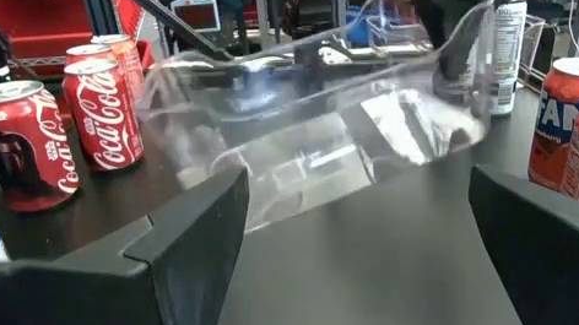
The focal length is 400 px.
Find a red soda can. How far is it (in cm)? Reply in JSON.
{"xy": [98, 99], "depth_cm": 43.1}
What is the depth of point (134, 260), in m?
0.057
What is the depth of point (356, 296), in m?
0.288
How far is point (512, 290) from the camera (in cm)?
8.7
